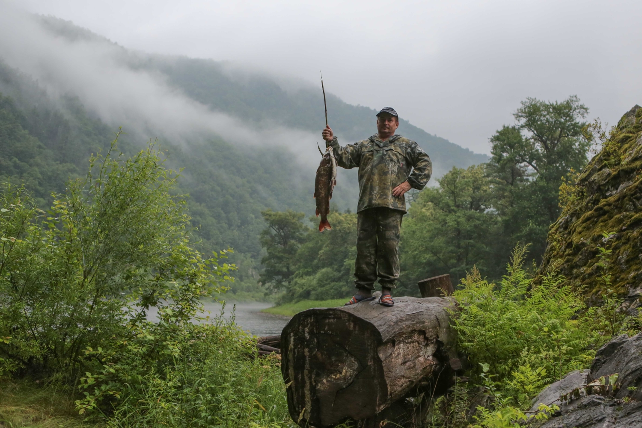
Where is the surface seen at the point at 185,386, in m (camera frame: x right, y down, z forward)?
(-1.80, 2.29, 6.19)

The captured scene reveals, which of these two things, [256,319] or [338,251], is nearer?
[256,319]

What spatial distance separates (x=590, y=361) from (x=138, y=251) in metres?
6.19

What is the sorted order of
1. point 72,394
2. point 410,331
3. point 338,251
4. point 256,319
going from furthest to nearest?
1. point 338,251
2. point 256,319
3. point 72,394
4. point 410,331

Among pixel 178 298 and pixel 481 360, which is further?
pixel 178 298

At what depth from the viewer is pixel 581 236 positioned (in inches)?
323

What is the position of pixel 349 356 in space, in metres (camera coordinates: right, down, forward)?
(0.30, 1.50, 4.91)

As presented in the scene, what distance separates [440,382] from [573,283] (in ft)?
11.1

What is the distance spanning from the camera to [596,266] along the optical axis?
719 centimetres

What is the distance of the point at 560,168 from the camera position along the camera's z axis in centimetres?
3603

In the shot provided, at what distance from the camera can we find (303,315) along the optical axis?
5176mm

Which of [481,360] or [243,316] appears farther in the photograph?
[243,316]

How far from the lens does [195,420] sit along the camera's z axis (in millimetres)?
5461

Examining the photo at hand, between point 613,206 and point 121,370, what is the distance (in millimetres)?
8096

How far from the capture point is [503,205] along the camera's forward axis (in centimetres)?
3994

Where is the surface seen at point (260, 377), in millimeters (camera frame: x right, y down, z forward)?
(-927, 2518, 7188)

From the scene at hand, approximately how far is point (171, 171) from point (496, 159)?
36.1 metres

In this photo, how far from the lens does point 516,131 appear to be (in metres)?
39.0

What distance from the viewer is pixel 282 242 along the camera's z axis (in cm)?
7600

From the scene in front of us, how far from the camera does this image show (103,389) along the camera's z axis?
6074 mm

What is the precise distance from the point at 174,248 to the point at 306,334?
3.27 meters

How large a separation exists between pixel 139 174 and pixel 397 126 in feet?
13.3

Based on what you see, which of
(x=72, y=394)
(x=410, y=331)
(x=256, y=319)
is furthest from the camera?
(x=256, y=319)
